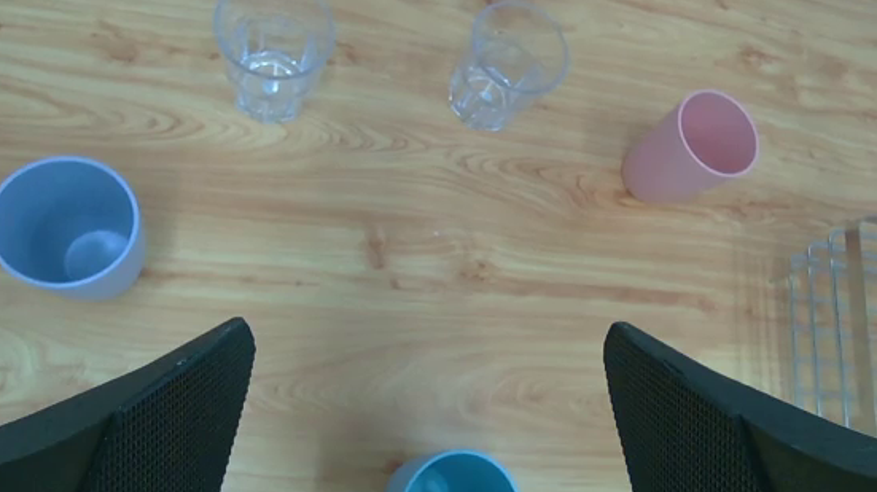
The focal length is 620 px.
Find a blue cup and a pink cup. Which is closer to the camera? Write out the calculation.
Blue cup: at (62, 226), depth ≈ 42.0 cm
Pink cup: at (724, 150), depth ≈ 54.0 cm
Depths: 42.0 < 54.0
Closer: blue cup
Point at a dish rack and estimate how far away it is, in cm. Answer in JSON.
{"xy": [858, 282], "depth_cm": 50.4}
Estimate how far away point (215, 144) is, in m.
0.495
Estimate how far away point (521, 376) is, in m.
0.515
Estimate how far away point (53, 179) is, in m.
0.374
